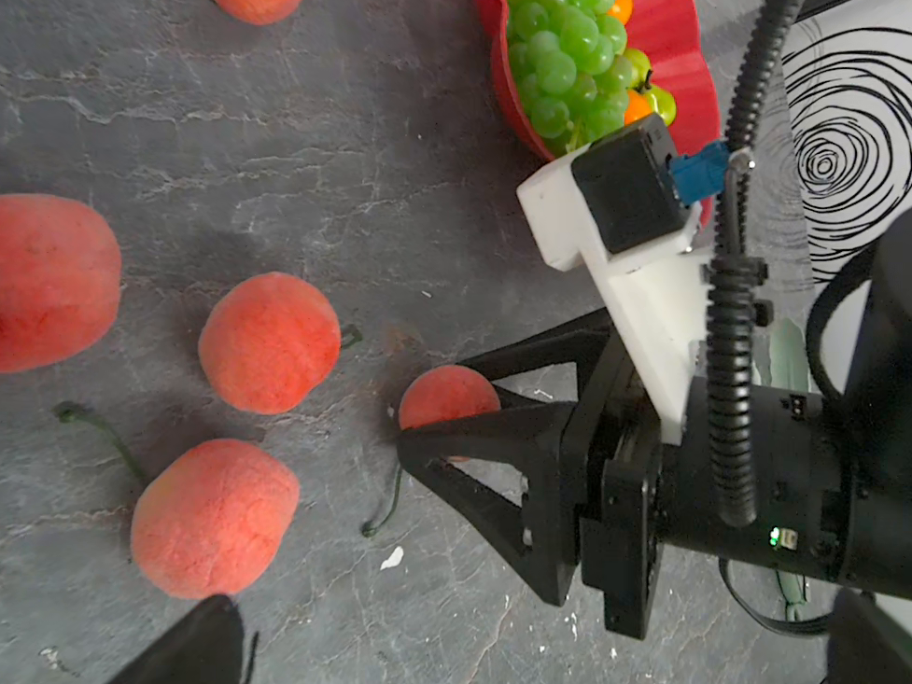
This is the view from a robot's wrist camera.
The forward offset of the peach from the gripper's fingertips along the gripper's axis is 14.0cm.
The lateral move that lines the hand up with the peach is 3.3cm to the left.
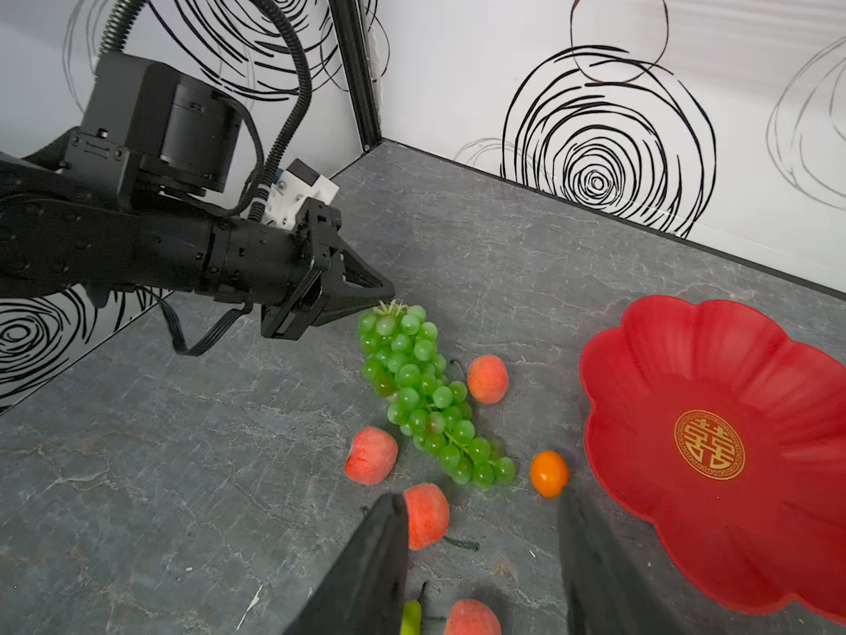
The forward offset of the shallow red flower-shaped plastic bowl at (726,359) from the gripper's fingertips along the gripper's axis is 26.5cm.
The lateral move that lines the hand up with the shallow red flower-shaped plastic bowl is 25.4cm to the right.
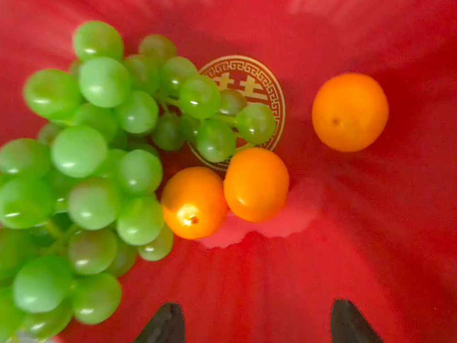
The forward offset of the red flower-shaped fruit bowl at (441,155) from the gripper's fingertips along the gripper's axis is 3.9cm.
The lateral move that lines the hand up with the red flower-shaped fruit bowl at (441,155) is 7.3cm to the right.
